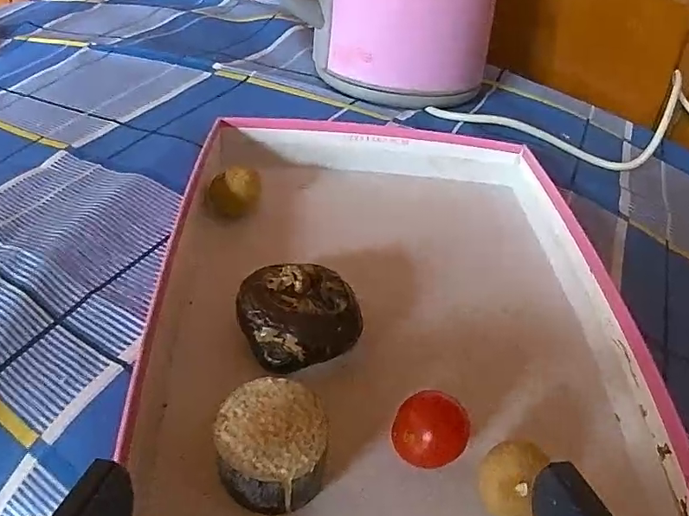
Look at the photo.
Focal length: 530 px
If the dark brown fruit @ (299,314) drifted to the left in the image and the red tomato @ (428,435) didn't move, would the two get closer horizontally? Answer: no
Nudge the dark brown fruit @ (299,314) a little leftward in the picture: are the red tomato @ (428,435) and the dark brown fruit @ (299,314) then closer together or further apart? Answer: further apart
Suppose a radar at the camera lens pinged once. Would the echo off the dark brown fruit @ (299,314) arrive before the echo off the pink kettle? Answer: yes
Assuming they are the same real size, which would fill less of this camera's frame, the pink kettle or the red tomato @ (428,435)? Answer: the pink kettle
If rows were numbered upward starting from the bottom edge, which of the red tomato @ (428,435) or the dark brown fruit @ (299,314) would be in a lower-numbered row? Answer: the red tomato
